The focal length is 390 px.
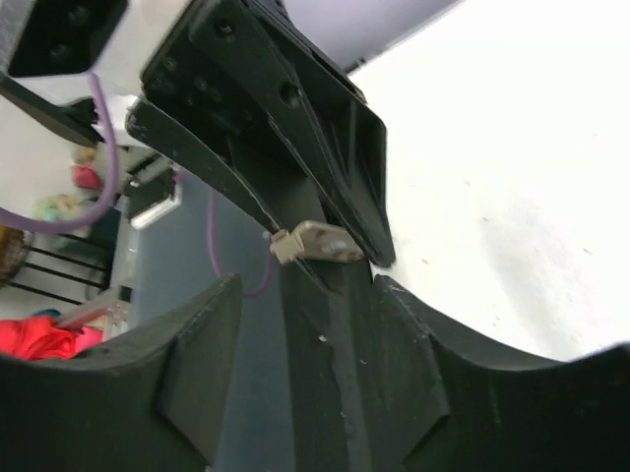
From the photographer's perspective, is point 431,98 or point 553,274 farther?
point 431,98

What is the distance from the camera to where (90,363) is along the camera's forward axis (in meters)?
0.063

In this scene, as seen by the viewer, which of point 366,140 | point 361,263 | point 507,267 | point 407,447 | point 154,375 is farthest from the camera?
point 361,263

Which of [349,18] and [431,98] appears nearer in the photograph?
[431,98]

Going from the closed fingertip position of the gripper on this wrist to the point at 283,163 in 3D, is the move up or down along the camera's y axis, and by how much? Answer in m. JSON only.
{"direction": "up", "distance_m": 0.057}

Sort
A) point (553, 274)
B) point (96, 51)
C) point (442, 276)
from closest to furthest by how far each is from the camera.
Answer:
point (96, 51), point (553, 274), point (442, 276)

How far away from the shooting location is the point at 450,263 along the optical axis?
0.425m

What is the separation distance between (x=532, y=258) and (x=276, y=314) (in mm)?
323

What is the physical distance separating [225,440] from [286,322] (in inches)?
6.84

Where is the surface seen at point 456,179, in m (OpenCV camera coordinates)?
(0.170, -0.066, 0.459)

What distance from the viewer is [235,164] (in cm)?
17.5

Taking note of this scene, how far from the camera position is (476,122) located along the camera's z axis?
471 mm

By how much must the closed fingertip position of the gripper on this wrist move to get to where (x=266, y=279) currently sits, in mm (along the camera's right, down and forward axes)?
(-66, 47, 421)

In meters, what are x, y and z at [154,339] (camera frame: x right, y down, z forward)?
(-0.034, 0.023, 0.083)

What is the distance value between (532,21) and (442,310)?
38.1cm

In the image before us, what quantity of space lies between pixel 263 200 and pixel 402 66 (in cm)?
49.7

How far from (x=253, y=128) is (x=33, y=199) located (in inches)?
125.60

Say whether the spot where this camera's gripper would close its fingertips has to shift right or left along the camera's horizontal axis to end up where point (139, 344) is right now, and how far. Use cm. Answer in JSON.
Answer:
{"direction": "left", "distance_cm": 3.3}

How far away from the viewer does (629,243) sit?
1.110 ft

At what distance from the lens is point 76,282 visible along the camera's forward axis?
7.946ft

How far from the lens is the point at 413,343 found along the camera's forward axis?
0.089 metres

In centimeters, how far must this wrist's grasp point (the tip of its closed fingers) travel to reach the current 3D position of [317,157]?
5.1

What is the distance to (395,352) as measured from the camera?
11.0 cm

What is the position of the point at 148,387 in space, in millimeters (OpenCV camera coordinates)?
(-28, 26, 66)

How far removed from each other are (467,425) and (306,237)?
10.2 centimetres

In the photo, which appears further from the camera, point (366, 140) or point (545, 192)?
point (545, 192)

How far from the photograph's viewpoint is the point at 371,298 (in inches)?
18.22
